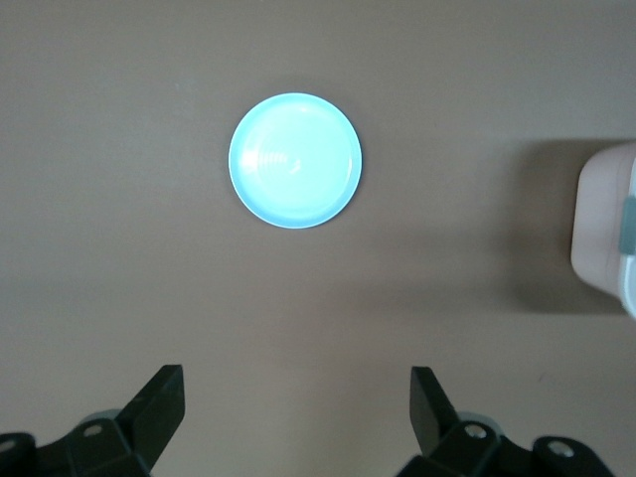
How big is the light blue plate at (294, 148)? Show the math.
Actual size ≈ 18.6 cm
Opposite edges: (295, 93), (295, 228)
Size in pixels = 228 - 93 = 135 px
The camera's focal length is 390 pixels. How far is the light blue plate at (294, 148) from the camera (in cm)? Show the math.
Depth = focal length * actual size / size in pixels = 390 * 18.6 / 135 = 53.7 cm
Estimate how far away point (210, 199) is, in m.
0.564
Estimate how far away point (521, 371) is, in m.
0.596
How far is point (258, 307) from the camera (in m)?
0.586
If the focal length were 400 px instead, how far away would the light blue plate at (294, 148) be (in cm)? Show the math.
Depth = focal length * actual size / size in pixels = 400 * 18.6 / 135 = 55.1 cm
